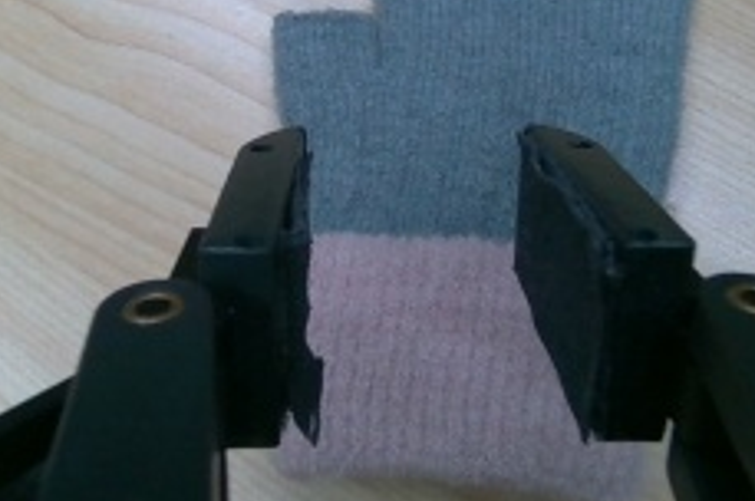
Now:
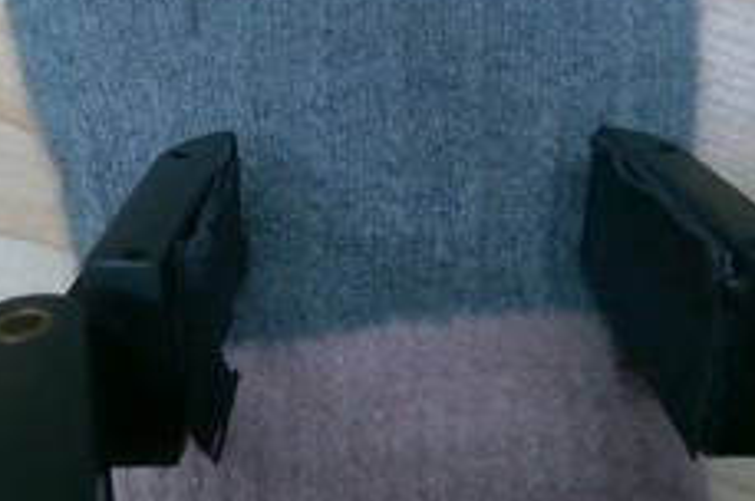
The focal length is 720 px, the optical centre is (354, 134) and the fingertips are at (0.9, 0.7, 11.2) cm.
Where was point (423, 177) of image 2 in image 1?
[503, 159]
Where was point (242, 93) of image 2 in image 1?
[402, 103]
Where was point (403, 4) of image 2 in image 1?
[504, 68]
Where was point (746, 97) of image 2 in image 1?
[712, 165]
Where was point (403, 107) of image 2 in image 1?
[497, 121]
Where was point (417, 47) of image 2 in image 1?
[509, 92]
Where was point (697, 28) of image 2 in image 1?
[681, 113]
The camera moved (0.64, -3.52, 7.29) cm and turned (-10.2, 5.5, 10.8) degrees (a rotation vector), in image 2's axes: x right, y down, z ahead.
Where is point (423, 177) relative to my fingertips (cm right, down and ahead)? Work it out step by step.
In image 1: (503, 159)
Lens distortion: small
Corrected for the turn = (503, 159) rotated by (10.2, -5.5, -10.8) degrees = (424, 9)
Parallax in y = 9 - 177 = -168 px
Pixels from centre = 9 - 134 = -125 px
Depth = (focal length · move down - pixels from centre · move ahead) / parallax = (720 · (-3.52) - (-125) · 7.29) / (-168) = (-2534.4 - (-911.25)) / (-168) = -1623.15 / (-168) = 9.7 cm
Right of the camera = (x - centre x) · depth / focal length = (423 - 354) · 9.7 / 720 = 0.9 cm
Down from the camera = (y - centre y) · depth / focal length = (177 - 134) · 9.7 / 720 = 0.6 cm
Offset = (right, down, depth) - fingertips = (0.9, 0.6, 9.7) - (0.9, 0.7, 11.2) = (0.0, -0.1, -1.5) cm
Would the fingertips close on that exact spot? yes
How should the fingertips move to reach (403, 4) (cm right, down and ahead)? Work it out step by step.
In image 1: (504, 68)
Lens distortion: small
Corrected for the turn = (504, 68) rotated by (10.2, -5.5, -10.8) degrees = (410, -84)
Parallax in y = -84 - 4 = -88 px
Pixels from centre = -84 - 134 = -218 px
Depth = (focal length · move down - pixels from centre · move ahead) / parallax = (720 · (-3.52) - (-218) · 7.29) / (-88) = (-2534.4 - (-1589.22)) / (-88) = -945.18 / (-88) = 10.7 cm
Right of the camera = (x - centre x) · depth / focal length = (403 - 354) · 10.7 / 720 = 0.7 cm
Down from the camera = (y - centre y) · depth / focal length = (4 - 134) · 10.7 / 720 = -1.9 cm
Offset = (right, down, depth) - fingertips = (0.7, -1.9, 10.7) - (0.9, 0.7, 11.2) = (-0.2, -2.6, -0.5) cm
Would the fingertips close on that exact spot? no
